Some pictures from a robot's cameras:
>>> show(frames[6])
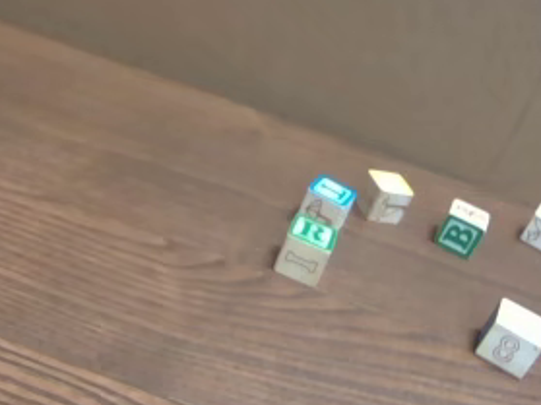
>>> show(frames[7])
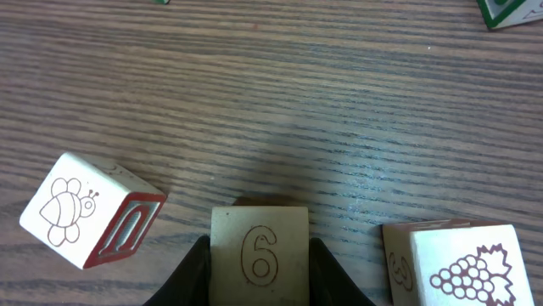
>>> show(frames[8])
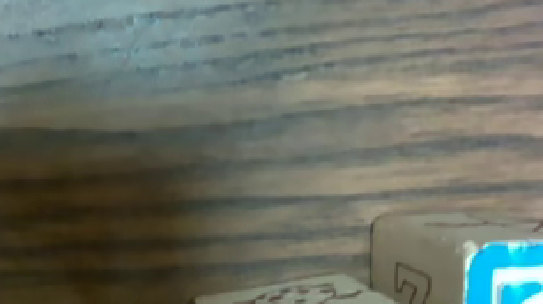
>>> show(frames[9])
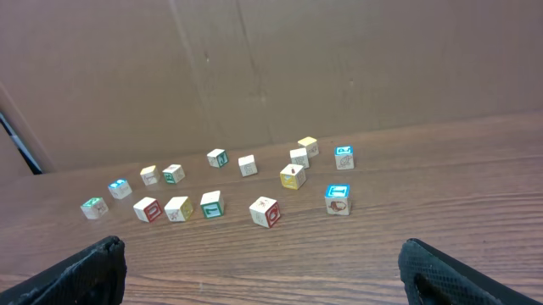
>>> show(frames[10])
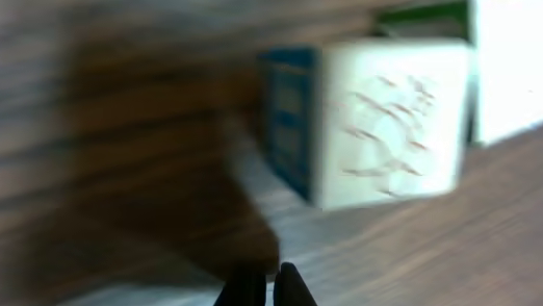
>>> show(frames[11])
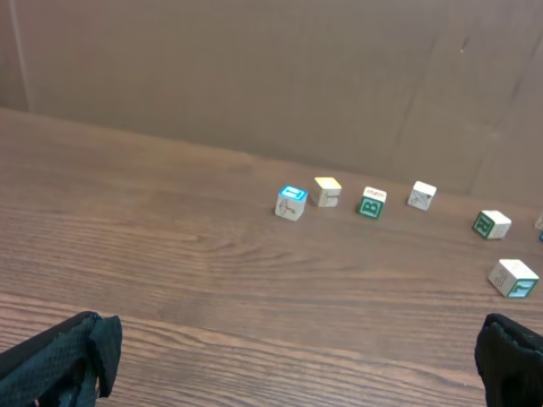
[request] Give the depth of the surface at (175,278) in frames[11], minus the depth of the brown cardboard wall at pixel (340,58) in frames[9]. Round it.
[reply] -20 centimeters
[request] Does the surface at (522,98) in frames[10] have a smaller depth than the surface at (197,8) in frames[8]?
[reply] yes
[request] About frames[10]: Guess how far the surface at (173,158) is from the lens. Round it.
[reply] 8 centimeters
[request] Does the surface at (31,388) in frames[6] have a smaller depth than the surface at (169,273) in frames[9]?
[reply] yes
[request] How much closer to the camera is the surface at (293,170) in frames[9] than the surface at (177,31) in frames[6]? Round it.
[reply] 16 centimeters
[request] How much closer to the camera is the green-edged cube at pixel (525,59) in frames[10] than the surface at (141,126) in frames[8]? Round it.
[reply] 4 centimeters
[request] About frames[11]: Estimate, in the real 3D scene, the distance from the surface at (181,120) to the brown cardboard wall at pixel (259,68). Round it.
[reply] 16 centimeters
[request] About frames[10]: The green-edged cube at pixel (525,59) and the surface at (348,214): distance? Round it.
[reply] 6 centimeters
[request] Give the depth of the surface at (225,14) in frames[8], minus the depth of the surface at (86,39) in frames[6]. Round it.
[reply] -55 centimeters
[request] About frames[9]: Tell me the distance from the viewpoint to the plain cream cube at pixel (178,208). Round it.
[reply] 44 centimeters
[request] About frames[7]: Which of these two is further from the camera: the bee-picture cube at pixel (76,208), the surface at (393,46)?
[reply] the surface at (393,46)
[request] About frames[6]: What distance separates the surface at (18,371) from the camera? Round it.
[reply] 29 centimeters
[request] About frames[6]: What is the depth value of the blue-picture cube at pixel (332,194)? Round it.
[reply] 46 centimeters
